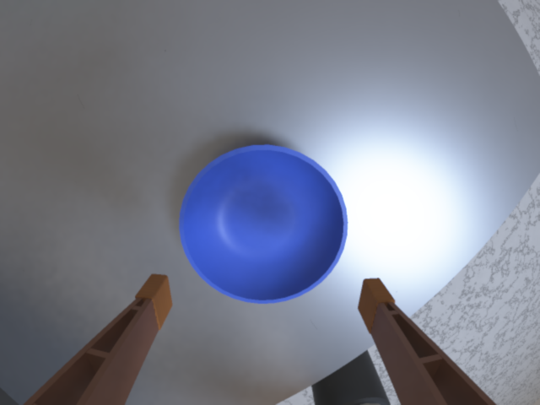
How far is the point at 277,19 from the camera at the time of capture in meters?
0.161

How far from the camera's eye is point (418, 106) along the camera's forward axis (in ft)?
0.582

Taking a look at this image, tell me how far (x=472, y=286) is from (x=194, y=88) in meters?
1.427

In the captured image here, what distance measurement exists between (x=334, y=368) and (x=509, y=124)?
0.291 metres

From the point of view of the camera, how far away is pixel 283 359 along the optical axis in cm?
23.4

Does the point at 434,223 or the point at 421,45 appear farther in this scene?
the point at 434,223

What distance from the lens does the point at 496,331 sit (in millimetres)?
1152

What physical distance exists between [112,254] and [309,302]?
0.555ft

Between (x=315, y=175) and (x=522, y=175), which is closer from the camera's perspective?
(x=315, y=175)

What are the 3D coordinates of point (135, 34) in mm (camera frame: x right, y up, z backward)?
(-98, 123, -159)

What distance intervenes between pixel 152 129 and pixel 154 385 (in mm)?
271

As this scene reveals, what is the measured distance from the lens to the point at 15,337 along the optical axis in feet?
0.778

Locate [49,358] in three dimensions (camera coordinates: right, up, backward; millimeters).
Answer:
(-294, -207, -243)

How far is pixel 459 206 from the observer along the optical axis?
199 millimetres

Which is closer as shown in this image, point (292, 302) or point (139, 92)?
point (139, 92)

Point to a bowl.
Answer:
[263,224]

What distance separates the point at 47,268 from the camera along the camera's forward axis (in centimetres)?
20.7

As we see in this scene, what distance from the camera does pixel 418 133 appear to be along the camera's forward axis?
0.600 feet
